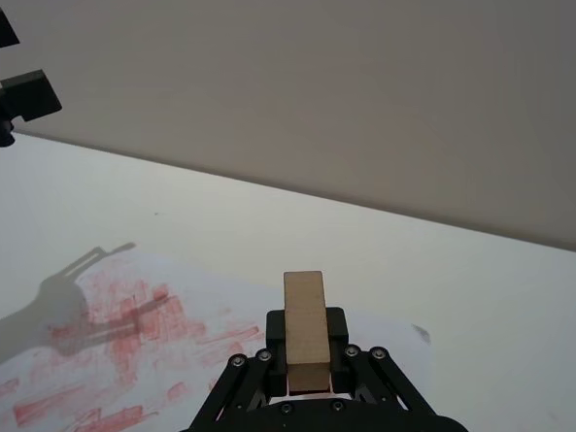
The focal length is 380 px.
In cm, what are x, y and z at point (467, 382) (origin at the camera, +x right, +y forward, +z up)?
(11.9, 24.8, -11.0)

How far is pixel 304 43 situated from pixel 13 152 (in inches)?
17.34

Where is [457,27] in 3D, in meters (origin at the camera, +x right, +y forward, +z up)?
(0.118, 0.266, 0.132)

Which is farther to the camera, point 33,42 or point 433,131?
point 33,42

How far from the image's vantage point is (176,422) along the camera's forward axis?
236 millimetres

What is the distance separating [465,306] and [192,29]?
1.113 ft

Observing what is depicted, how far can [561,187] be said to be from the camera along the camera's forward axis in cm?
30.1

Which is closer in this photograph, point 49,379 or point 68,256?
point 49,379

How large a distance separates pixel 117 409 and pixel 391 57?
0.32m

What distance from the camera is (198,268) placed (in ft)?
1.12

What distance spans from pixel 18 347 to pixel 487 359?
1.111ft

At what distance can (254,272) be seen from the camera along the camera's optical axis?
334 mm

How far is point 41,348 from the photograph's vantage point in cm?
28.1

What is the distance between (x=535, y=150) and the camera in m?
0.29

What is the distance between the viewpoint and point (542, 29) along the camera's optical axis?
246 millimetres

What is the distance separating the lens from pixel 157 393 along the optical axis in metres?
0.25

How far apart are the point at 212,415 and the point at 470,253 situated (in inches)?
11.22

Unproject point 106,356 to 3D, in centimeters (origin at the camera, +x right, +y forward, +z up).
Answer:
(-13.1, 27.4, -10.2)

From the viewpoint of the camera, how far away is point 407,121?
12.77 inches

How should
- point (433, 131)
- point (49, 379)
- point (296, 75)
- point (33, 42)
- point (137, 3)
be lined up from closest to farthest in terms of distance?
1. point (49, 379)
2. point (433, 131)
3. point (296, 75)
4. point (137, 3)
5. point (33, 42)

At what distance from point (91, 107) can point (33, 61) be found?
87mm

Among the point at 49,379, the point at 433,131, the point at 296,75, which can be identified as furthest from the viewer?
the point at 296,75
